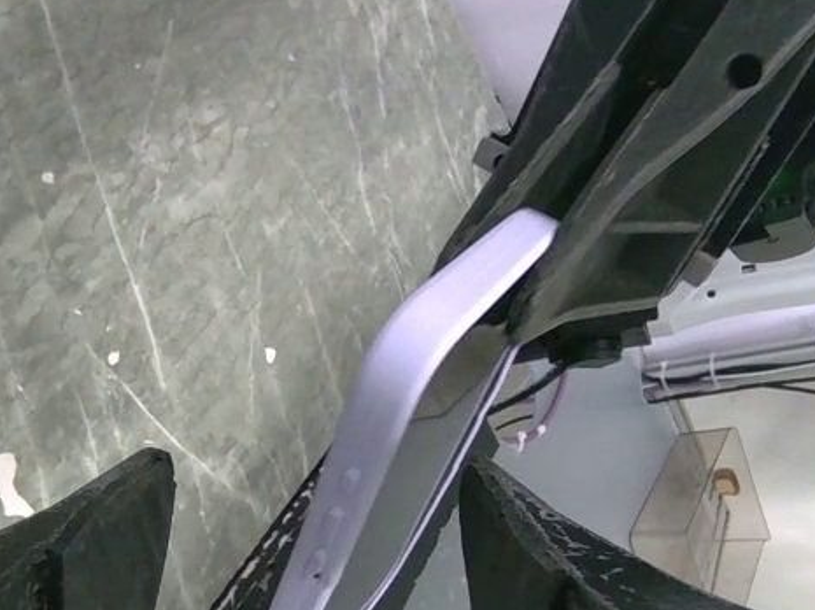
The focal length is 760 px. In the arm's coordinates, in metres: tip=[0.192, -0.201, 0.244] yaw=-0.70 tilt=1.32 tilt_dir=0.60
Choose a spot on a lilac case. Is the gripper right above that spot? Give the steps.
Lilac case: pixel (339, 572)
Where the gripper would land: (314, 465)
Offset right in the image ≈ 0.014 m
Offset up in the image ≈ -0.020 m
Image right, in the arm's axes = (cos(yaw), sin(yaw)) = (cos(-0.70), sin(-0.70)) = (0.765, -0.644)
Image up, in the arm's axes = (-sin(yaw), cos(yaw)) = (0.644, 0.765)
Move = offset right · image right + offset up · image up = 0.014 · (0.765, -0.644) + (-0.020) · (0.644, 0.765) = (-0.002, -0.024) m
Goal = tip + move = (0.192, -0.201) + (-0.002, -0.024) = (0.190, -0.225) m
Length of the move = √((-0.002)² + (-0.024)²) = 0.024 m
Lined up (within 0.02 m)? 0.024 ≥ 0.02, so no
